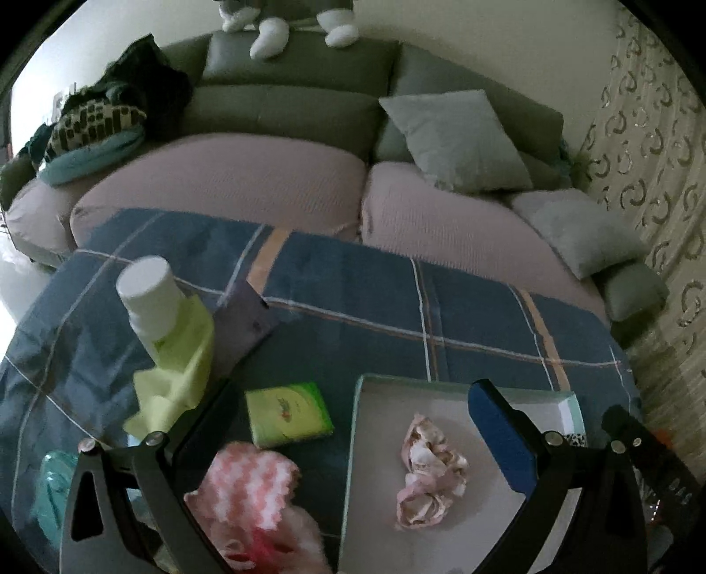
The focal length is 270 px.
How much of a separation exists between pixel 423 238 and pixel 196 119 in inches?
36.28

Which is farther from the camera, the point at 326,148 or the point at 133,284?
the point at 326,148

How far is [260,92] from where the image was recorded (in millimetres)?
701

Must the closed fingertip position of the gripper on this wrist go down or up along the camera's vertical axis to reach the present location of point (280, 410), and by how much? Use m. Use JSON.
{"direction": "down", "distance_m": 0.050}

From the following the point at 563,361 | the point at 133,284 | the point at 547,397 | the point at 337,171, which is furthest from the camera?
the point at 337,171

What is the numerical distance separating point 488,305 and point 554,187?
3.020 ft

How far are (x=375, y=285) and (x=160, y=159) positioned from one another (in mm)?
677

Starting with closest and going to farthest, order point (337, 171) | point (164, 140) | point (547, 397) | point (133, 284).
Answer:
1. point (133, 284)
2. point (547, 397)
3. point (337, 171)
4. point (164, 140)

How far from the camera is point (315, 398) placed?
0.696ft

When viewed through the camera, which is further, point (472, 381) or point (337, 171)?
point (337, 171)

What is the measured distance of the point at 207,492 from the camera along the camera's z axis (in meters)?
0.131

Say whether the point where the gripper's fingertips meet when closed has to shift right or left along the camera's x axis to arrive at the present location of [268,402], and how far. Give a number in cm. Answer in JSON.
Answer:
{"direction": "left", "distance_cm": 6.6}

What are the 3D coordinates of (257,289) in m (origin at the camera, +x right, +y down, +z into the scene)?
(-0.109, -0.016, 0.300)

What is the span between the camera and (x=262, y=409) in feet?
0.637

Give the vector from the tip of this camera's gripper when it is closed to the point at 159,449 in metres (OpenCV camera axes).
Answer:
(-0.057, 0.009, -0.074)

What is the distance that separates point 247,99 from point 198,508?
106.7 centimetres

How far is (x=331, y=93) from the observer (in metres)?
0.727

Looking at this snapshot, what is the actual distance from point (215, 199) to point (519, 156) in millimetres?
870

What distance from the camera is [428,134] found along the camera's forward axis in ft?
2.140

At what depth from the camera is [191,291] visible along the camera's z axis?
0.917 ft

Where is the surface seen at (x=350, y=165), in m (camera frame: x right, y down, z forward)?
(-0.005, -0.401, 0.718)

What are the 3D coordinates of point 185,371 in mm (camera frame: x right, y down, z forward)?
(-128, 52, 176)

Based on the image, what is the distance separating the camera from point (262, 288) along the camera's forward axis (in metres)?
0.302

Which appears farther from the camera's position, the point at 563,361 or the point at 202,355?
the point at 563,361

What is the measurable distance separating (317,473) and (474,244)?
49.1 cm

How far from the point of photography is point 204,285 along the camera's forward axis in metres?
0.291

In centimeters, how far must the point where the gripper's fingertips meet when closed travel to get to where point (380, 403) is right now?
12.5
